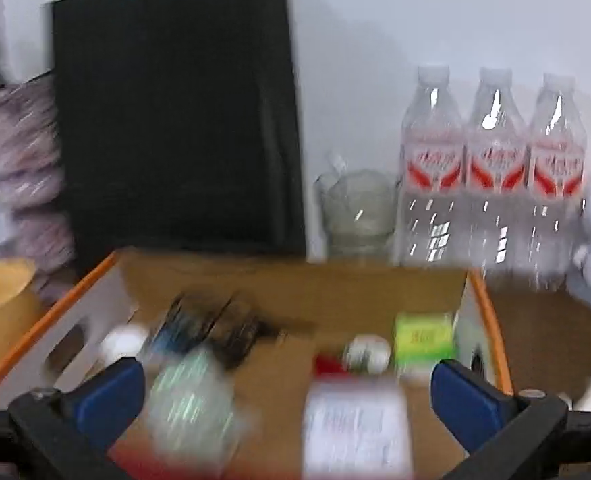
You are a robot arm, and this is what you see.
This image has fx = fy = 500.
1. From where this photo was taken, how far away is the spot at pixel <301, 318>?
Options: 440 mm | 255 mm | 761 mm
440 mm
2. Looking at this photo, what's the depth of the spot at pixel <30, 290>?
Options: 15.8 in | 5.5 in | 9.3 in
15.8 in
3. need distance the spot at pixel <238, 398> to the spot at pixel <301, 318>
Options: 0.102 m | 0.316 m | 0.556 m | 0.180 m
0.102 m
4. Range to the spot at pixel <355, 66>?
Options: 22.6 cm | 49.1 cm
49.1 cm
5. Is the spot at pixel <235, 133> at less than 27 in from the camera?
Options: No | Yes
Yes
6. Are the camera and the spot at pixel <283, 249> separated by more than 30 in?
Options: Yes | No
No
